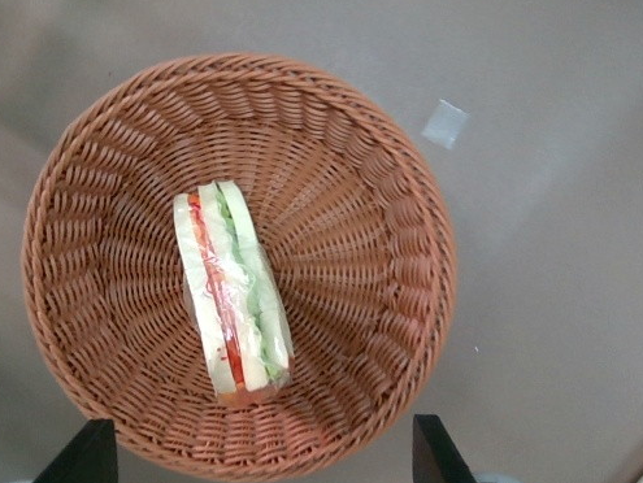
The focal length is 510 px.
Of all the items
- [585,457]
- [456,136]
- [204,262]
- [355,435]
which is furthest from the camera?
[585,457]

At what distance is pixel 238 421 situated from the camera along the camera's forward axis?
0.385 metres

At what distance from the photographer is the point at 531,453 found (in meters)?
0.419

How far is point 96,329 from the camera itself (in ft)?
1.218

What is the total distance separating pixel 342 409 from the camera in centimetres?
36.8

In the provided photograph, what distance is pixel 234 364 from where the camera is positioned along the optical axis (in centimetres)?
27.8

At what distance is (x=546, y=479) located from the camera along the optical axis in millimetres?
422

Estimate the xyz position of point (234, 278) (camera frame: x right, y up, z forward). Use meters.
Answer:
(-0.053, -0.023, 0.305)

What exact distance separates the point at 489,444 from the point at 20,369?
0.388m

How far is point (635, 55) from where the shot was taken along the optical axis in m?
0.377

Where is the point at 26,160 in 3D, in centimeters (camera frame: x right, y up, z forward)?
(-22.7, 6.2, 37.6)

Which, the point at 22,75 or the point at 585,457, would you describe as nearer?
the point at 22,75

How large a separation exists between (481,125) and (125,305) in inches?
11.90

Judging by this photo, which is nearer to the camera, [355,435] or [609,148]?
[355,435]

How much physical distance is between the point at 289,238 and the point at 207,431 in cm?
15.8

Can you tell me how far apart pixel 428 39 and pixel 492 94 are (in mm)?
63

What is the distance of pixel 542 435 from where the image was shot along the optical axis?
417 mm
